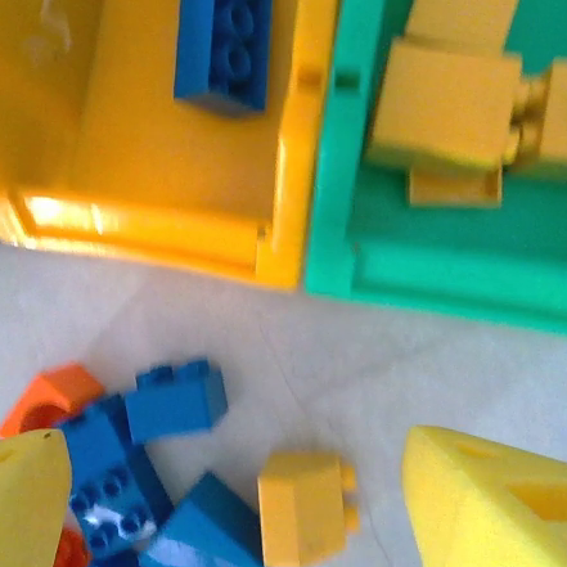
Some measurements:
If the robot shifts sideways to the camera's right, does it go away from or toward the green bin at [463, 277]?
[A] away from
[B] toward
[B]

Which side edge of the frame is the yellow bin at [143, 229] farthest from: left or right?
[A] left
[B] right
[B]

